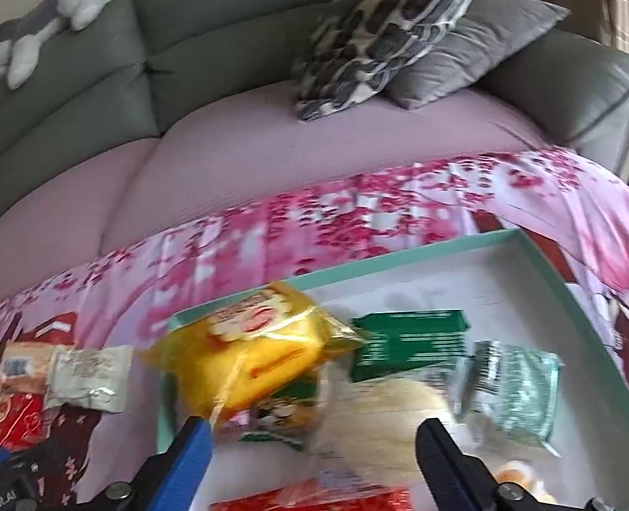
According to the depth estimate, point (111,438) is 21.1 cm from the camera.
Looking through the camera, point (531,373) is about 16.5 cm away.
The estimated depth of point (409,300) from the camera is 25.4 cm.
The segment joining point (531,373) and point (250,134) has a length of 50.4 cm.
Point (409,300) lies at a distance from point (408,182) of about 17.2 cm.
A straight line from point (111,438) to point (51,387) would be 7.5 cm long.
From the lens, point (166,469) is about 7.4 cm away.
